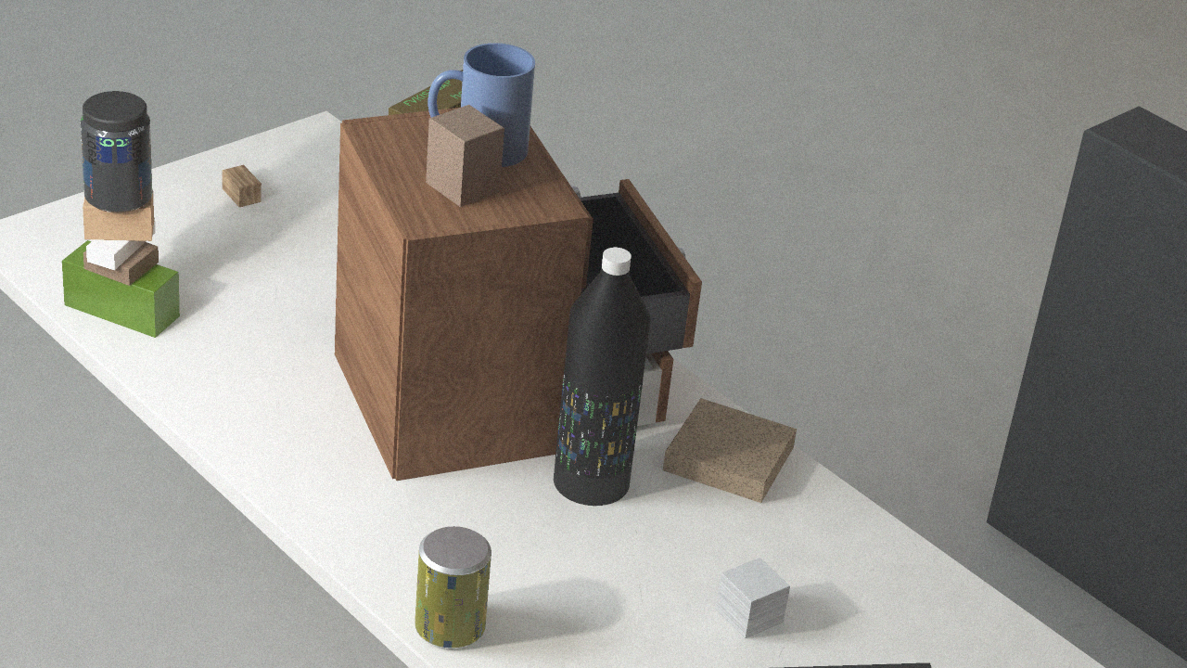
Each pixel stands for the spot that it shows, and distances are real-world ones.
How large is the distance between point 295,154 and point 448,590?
1.002m

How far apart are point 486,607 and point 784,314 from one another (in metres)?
2.253

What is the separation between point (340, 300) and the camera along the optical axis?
2.619 metres

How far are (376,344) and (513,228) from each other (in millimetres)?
242

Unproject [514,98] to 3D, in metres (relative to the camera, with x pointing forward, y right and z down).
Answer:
(2.408, -0.086, -0.256)

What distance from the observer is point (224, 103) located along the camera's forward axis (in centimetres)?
495.2

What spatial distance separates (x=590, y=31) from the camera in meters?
5.391

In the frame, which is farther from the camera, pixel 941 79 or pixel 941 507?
pixel 941 79

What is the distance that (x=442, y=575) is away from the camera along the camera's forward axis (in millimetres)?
2228

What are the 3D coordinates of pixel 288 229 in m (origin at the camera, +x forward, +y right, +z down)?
(2.905, -0.400, -0.137)

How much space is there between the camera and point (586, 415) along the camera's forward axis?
2428mm

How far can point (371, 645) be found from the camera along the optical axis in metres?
3.584

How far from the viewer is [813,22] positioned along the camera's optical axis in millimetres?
5534

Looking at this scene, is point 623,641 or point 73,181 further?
point 73,181

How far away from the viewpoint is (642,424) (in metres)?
2.613

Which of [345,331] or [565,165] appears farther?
[565,165]

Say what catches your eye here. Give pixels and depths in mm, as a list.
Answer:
- cube (752, 597): 2317 mm
- mug (496, 92): 2398 mm

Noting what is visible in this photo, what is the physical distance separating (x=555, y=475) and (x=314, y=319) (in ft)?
1.374
